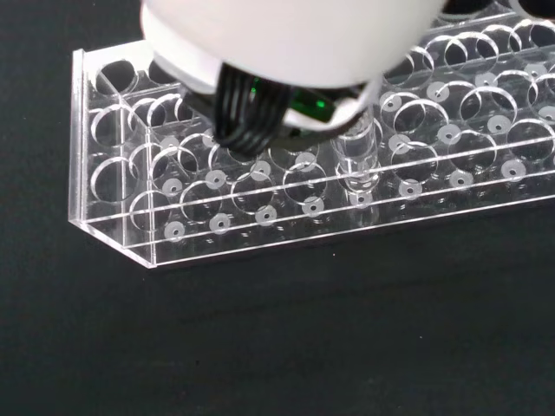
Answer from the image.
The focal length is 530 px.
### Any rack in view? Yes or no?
yes

